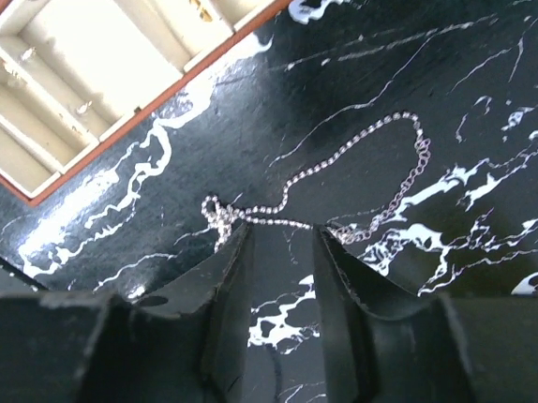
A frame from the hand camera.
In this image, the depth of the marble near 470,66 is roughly 0.15 m.
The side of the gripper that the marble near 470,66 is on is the right.
